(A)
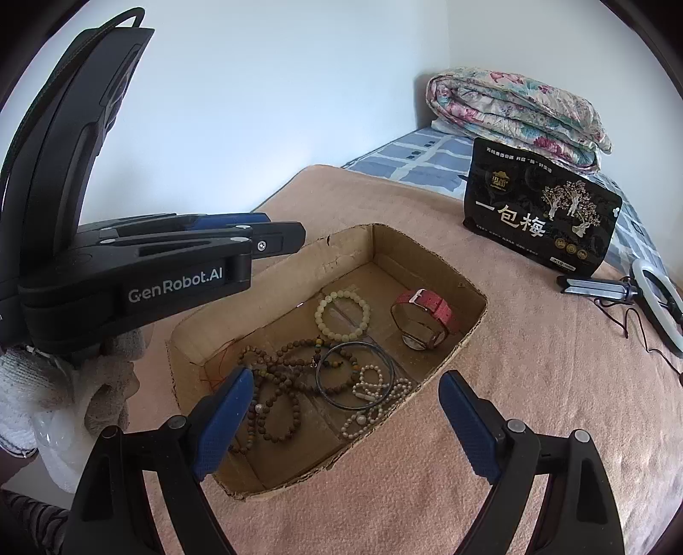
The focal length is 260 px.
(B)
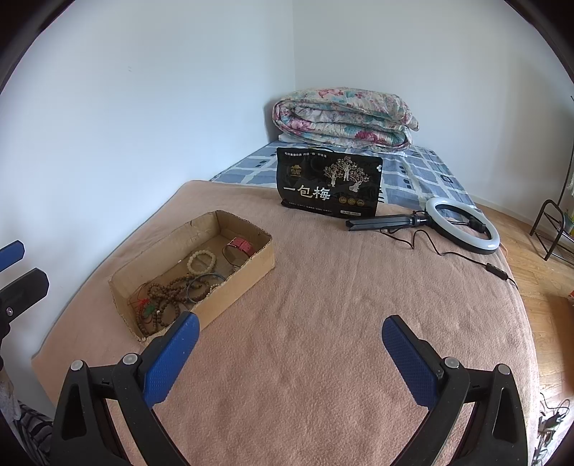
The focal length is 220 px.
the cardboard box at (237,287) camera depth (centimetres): 31.5
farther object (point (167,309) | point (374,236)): point (374,236)
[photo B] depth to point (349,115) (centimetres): 92.0
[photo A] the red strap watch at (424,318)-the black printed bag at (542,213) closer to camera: red strap watch
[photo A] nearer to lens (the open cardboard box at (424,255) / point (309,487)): point (309,487)
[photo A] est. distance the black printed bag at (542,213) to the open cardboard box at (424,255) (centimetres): 20.6
